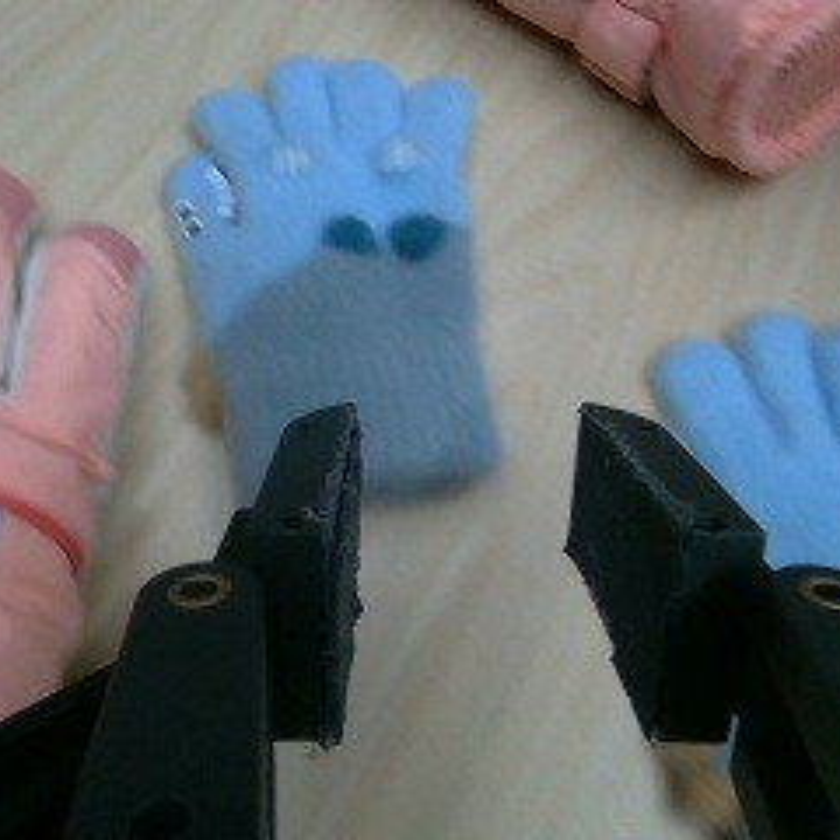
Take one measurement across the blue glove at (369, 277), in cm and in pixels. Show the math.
Physical size ≈ 6.8 cm
Endpoints: (187, 292), (473, 269)
Apparent size = √((473 − 187)² + (292 − 269)²) = 287 px
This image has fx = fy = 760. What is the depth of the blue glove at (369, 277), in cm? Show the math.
Distance from the camera = focal length × physical size / apparent size = 760 × 6.8 / 287 = 18.0 cm
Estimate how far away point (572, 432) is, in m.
0.17
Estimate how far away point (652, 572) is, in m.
0.08
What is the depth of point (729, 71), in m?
0.17
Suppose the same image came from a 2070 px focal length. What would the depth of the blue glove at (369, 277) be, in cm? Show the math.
Distance from the camera = focal length × physical size / apparent size = 2070 × 6.8 / 287 = 49.0 cm
